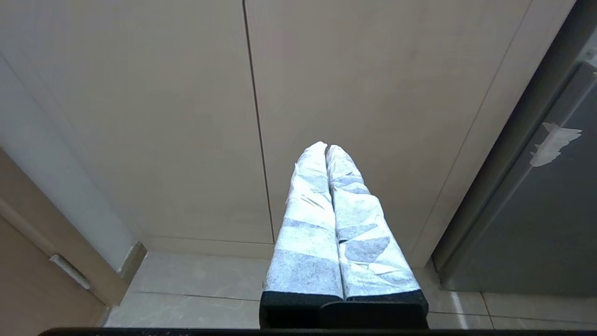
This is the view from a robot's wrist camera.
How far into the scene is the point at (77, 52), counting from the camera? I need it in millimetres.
The point at (77, 52) appears at a camera distance of 566 millimetres.
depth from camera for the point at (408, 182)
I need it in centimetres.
The point at (408, 182) sits 76.4 centimetres from the camera.
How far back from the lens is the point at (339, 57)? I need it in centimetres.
The distance from the camera to the point at (339, 57) is 54.6 centimetres.
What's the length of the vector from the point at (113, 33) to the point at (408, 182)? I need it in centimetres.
The segment joining the point at (113, 33) and the point at (408, 182) has a length of 69.6 centimetres.
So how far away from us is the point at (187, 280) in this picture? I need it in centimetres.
The point at (187, 280) has a depth from the camera of 103.4 centimetres.
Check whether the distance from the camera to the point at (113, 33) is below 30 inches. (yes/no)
Yes
